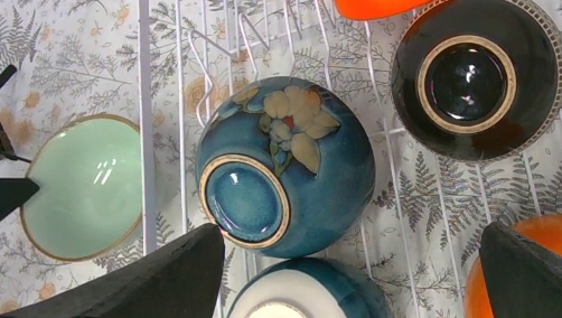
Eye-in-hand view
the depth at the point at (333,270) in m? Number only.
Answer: 0.310
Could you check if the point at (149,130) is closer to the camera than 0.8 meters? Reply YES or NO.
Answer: YES.
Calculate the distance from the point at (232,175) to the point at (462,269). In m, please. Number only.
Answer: 0.176
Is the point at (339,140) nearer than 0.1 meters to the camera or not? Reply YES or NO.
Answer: NO.
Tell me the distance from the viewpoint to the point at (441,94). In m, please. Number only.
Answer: 0.260
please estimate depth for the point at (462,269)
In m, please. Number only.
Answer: 0.329
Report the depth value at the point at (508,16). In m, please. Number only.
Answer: 0.253
